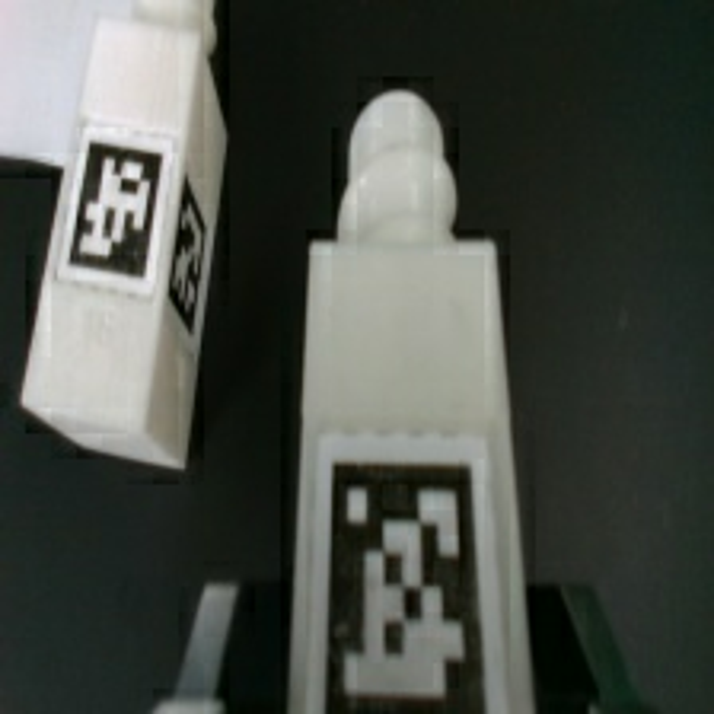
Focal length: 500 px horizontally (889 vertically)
For this image, determine the depth of the spot at x=90, y=505. Round it. 6 inches
For this image, determine the depth of the spot at x=409, y=52. Round it. 7 inches
For this image, determine the depth of the spot at x=349, y=46. Round it. 7 inches
For this image, determine the depth of the spot at x=262, y=180. Round it. 6 inches
For this image, determine the depth of the spot at x=575, y=419. Round it. 6 inches
